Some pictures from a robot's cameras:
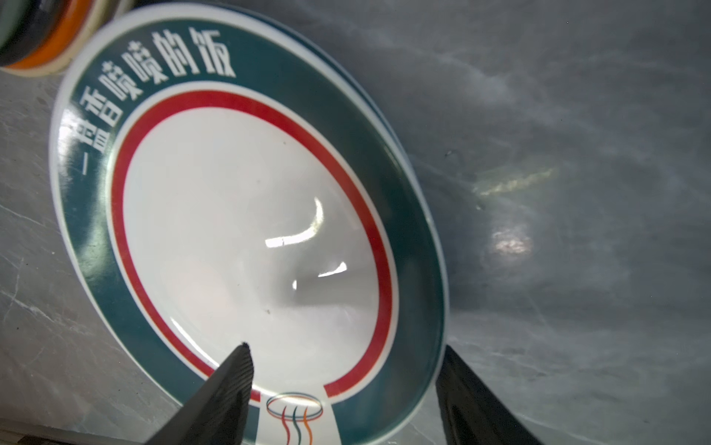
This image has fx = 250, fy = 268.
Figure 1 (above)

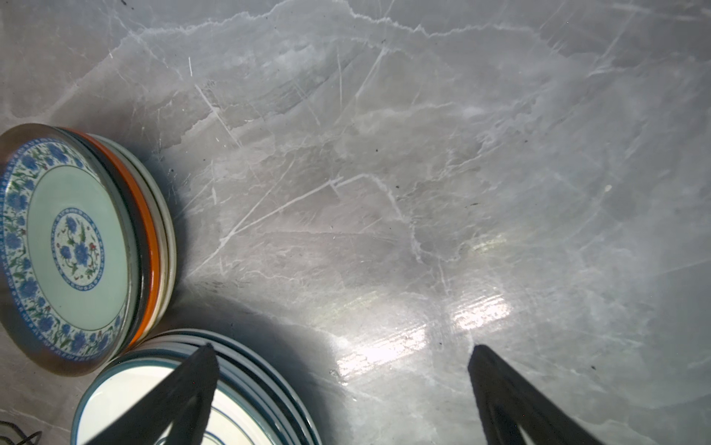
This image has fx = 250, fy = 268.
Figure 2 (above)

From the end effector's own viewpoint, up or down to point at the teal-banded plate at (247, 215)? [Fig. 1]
I'd say up.
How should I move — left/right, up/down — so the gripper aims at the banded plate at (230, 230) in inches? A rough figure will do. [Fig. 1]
Go 2 in left and 1 in up.
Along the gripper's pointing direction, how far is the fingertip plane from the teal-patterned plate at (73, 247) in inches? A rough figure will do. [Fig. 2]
Close to 3 in.
